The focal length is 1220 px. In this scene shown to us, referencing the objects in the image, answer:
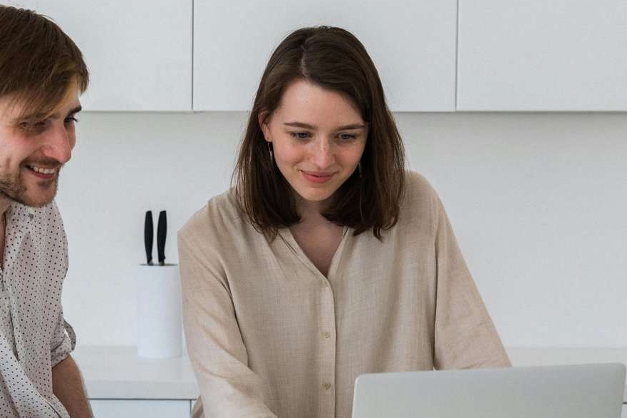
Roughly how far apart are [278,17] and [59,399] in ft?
3.70

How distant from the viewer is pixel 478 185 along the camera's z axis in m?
3.15

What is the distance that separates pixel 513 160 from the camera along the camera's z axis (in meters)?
3.16

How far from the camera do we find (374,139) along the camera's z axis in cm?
182

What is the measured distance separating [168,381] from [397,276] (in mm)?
878

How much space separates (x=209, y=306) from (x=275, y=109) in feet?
1.02

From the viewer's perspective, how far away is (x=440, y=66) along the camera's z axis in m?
2.79

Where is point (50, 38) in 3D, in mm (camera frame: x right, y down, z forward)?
(-372, -243, 1713)

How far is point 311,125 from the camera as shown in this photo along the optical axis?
1.76 metres

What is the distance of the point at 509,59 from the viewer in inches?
111

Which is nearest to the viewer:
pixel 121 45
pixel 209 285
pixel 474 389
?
pixel 474 389

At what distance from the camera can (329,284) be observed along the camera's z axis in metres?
1.82

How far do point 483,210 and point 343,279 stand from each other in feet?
4.54

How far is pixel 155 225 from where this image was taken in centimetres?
311

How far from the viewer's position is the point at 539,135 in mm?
3158

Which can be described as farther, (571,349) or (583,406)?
(571,349)

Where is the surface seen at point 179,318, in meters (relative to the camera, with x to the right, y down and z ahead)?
(-0.32, 0.26, 2.88)

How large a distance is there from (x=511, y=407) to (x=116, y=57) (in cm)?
170

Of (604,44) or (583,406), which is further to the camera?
(604,44)

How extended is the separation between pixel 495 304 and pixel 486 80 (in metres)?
0.64

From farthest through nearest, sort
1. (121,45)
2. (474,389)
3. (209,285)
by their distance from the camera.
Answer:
1. (121,45)
2. (209,285)
3. (474,389)

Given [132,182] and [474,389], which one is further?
[132,182]

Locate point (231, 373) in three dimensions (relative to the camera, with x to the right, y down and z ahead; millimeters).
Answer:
(-111, 225, 1661)
